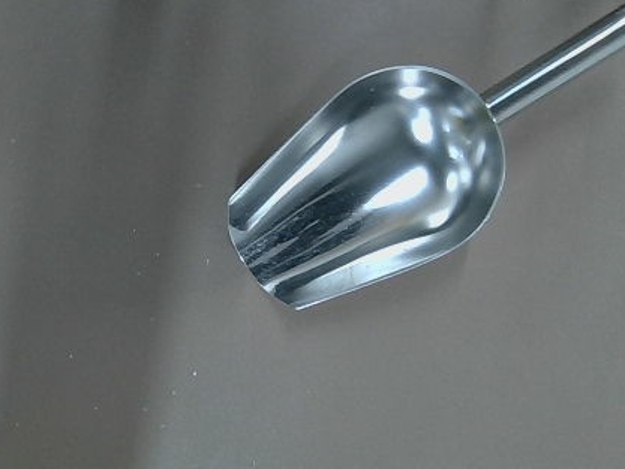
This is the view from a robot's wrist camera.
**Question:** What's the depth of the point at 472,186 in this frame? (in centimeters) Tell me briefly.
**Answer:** In camera coordinates, the point at 472,186 has a depth of 35.6 centimeters.

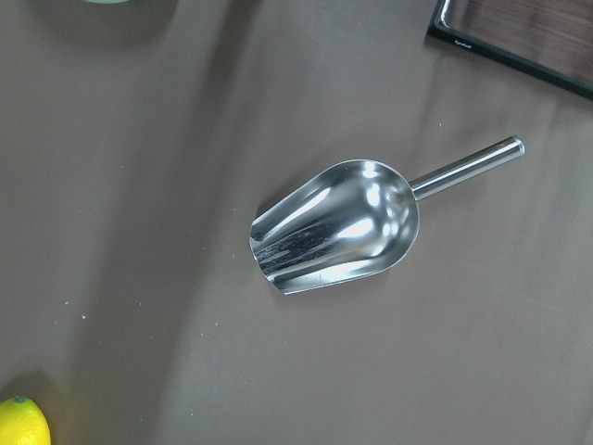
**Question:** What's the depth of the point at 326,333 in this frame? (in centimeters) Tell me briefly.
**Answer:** In camera coordinates, the point at 326,333 has a depth of 39.7 centimeters.

